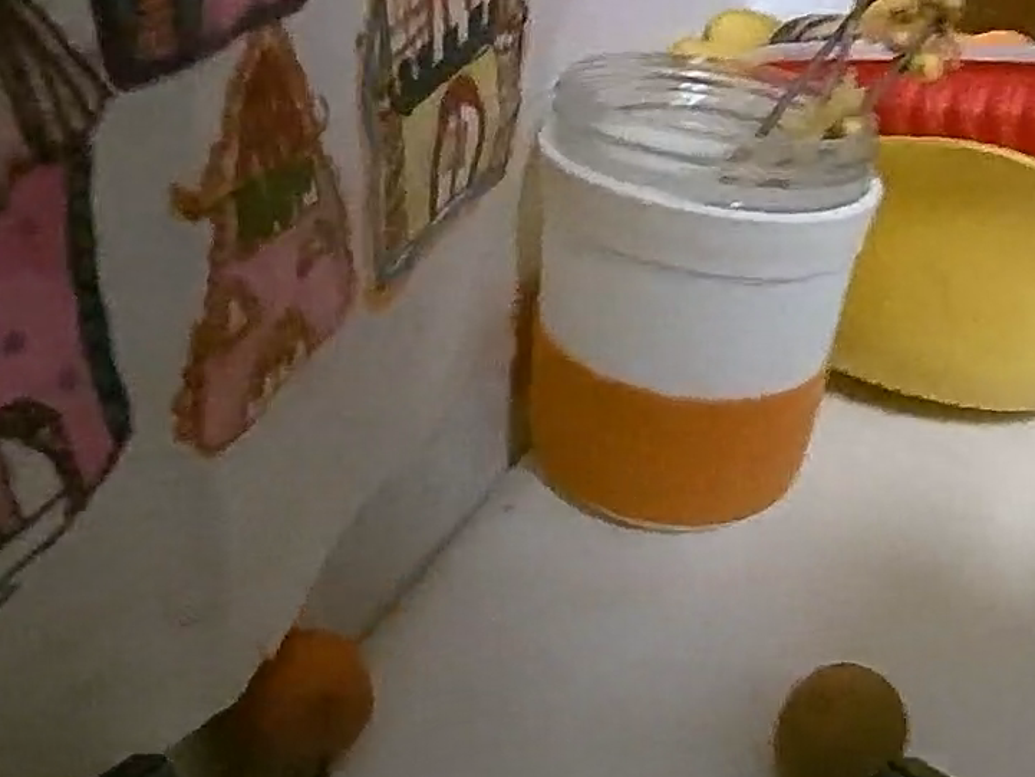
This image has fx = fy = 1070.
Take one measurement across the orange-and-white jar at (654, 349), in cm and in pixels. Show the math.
Physical size ≈ 12.0 cm
Opposite edges: (605, 517), (737, 75)
Size in the image = √((737 − 605)² + (517 − 75)²) = 461 px
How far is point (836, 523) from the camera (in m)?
0.282
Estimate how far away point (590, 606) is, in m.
0.247
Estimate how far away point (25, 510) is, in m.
0.118
